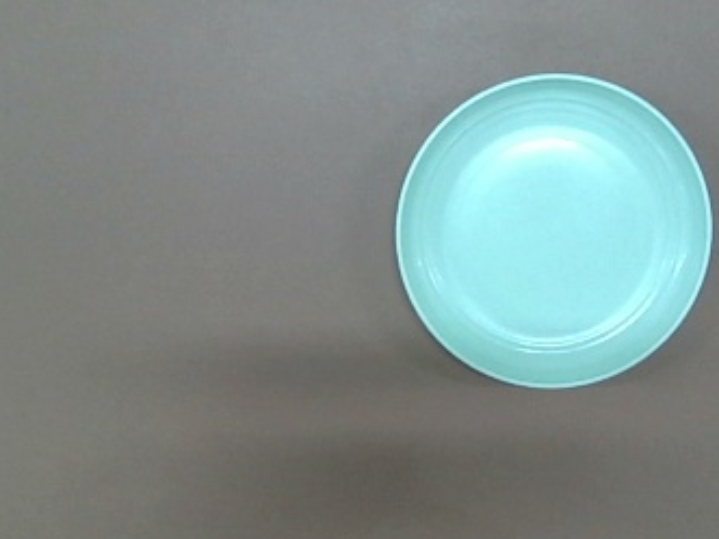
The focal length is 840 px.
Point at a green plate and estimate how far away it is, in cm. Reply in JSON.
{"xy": [555, 213], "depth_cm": 53.9}
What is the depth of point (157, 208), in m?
0.55
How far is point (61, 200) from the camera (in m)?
0.55
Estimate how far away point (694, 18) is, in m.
0.53
